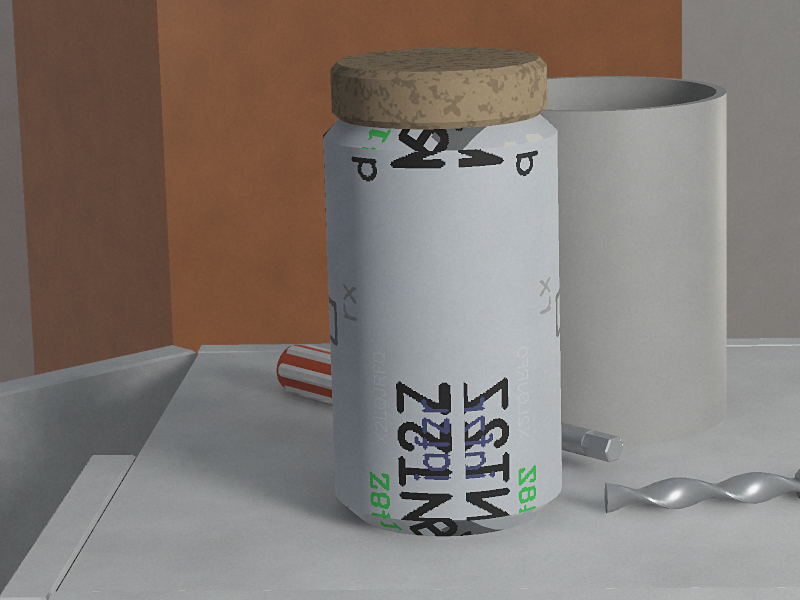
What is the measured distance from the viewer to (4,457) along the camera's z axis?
828 millimetres

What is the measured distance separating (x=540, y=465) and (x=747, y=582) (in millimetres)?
72

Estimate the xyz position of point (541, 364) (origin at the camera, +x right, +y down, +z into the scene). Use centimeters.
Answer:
(3.8, 1.7, 65.5)

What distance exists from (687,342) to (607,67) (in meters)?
1.941

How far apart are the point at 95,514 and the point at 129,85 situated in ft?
6.122

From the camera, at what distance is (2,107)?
339.2 centimetres

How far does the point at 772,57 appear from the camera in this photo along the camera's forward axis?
3.645m

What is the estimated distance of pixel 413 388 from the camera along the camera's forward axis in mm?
644

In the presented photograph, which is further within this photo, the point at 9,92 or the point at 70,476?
the point at 9,92

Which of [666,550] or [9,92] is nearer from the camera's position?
[666,550]

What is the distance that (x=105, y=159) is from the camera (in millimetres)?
2618

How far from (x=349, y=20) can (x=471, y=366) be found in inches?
74.70

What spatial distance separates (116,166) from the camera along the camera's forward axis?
8.492 ft

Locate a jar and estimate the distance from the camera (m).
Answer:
(443, 289), 0.637 m

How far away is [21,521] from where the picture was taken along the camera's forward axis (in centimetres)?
83.7

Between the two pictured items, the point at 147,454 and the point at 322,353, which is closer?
the point at 147,454

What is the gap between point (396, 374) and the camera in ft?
2.117

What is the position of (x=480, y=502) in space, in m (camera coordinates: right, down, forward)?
(0.021, 0.054, 0.651)
